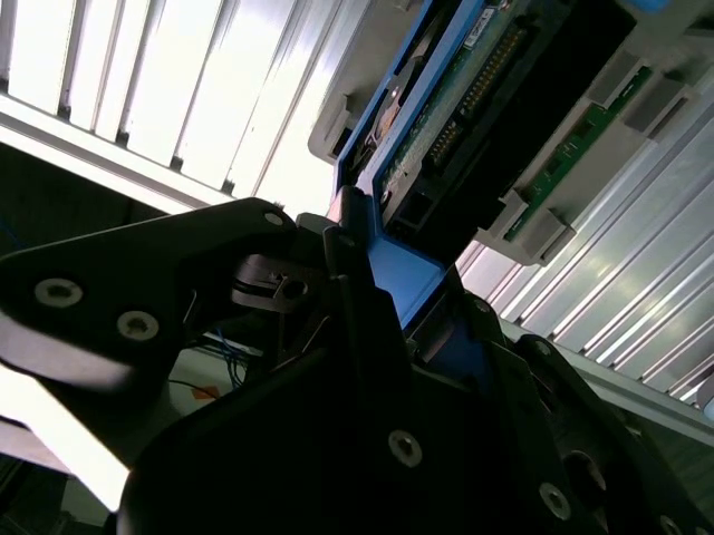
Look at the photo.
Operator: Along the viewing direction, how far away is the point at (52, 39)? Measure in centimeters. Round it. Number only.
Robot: 28
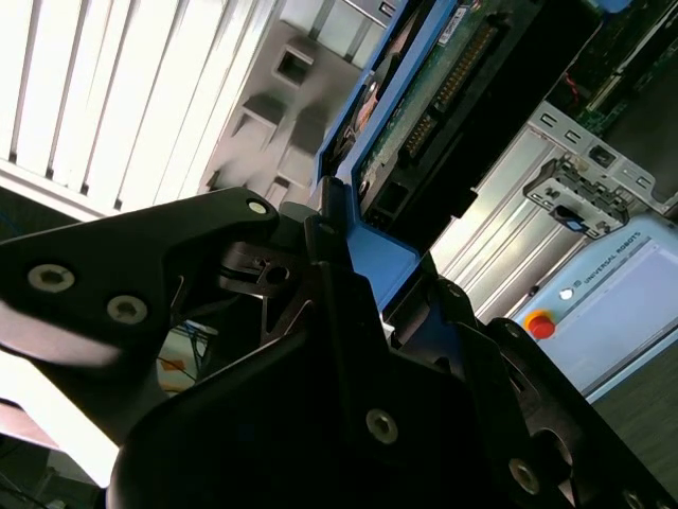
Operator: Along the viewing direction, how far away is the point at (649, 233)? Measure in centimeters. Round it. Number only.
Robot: 47
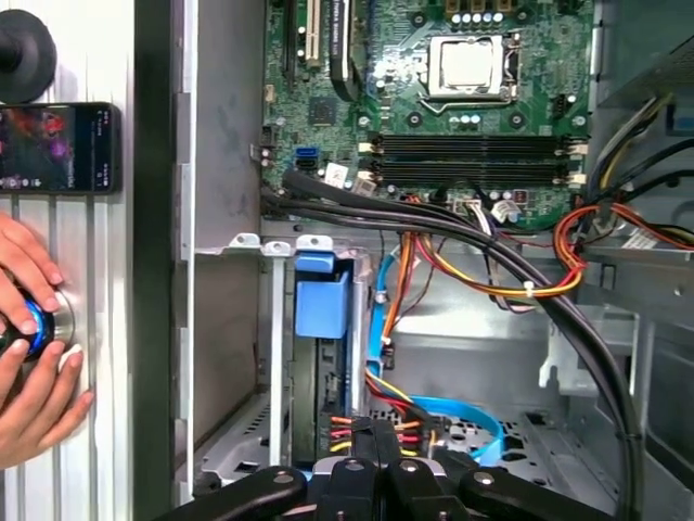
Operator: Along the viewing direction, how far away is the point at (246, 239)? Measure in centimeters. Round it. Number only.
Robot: 21
